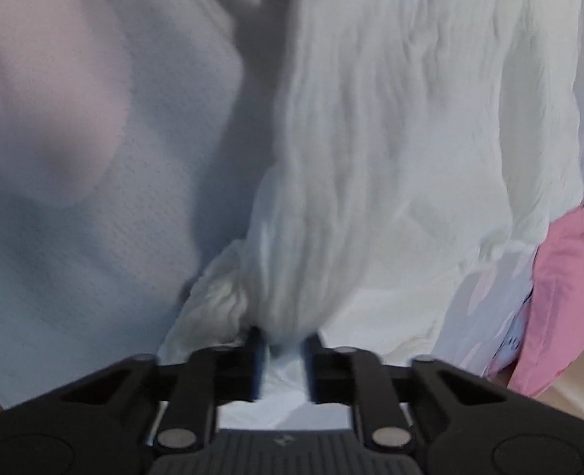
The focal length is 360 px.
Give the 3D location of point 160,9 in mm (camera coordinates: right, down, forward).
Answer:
(-40, -71, 92)

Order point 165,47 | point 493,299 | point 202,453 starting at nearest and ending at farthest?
point 202,453 < point 165,47 < point 493,299

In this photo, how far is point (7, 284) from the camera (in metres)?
0.099

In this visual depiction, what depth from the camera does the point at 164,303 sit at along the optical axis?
14.2cm

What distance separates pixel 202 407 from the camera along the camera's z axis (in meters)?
0.067

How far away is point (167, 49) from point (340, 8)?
0.061 m

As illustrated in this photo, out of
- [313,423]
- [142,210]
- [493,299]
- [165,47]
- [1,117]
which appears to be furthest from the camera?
[493,299]

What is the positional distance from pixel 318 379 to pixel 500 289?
461 millimetres

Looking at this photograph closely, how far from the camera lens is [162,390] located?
0.275 ft

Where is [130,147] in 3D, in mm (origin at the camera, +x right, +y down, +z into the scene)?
(-53, -30, 108)

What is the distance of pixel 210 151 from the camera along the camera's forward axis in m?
0.126

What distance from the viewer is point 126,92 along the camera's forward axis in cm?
9.9

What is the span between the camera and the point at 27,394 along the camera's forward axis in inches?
4.69

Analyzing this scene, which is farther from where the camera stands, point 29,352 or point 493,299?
point 493,299

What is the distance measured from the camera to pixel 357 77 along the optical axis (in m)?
0.124

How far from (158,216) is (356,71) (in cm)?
8.9

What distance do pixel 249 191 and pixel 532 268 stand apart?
0.614m

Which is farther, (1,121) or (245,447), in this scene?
(1,121)

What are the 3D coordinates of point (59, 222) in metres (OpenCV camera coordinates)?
(-0.078, -0.005, 0.104)

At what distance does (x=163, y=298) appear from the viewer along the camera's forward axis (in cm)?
14.1

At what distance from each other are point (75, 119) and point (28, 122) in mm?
16

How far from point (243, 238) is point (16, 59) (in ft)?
0.361
